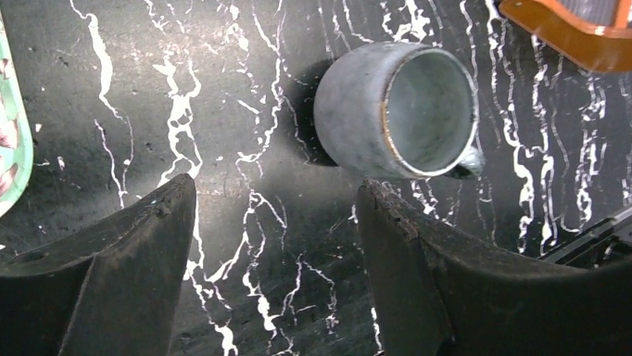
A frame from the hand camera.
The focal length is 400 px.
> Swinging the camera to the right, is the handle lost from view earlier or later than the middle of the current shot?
later
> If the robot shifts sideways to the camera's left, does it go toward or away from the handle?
away from
